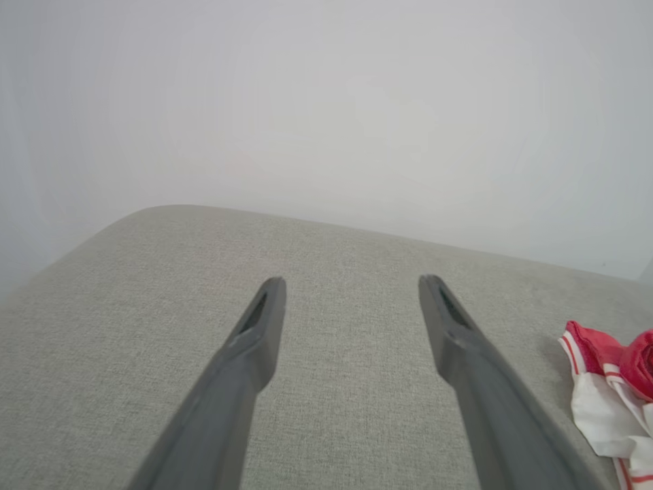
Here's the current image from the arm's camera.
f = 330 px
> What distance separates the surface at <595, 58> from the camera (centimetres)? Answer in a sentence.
It's 48.8 centimetres away.
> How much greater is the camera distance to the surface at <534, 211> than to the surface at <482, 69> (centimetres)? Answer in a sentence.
Depth difference is 12.0 centimetres.
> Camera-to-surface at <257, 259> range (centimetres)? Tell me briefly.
Approximately 38.1 centimetres.
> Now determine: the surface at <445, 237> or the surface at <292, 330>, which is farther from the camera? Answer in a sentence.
That's the surface at <445, 237>.
